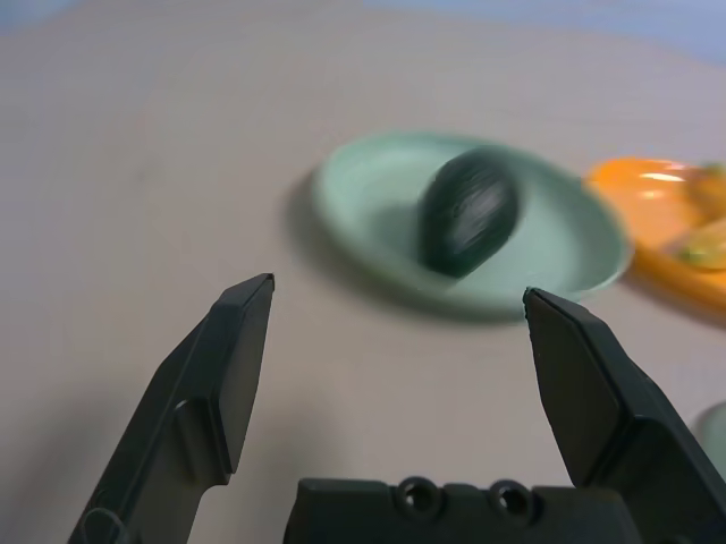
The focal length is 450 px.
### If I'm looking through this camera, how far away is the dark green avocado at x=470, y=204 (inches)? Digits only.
9.0

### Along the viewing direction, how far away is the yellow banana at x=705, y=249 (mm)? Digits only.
268

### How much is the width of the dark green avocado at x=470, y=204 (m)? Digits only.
0.051

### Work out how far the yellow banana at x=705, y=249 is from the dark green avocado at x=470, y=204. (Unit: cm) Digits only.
15.8

